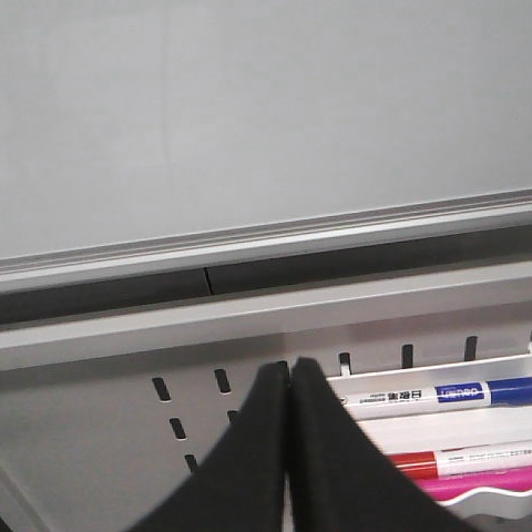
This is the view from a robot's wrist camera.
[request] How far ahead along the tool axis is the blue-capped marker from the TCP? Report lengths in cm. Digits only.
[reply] 15.5
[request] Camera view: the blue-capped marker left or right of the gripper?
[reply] right
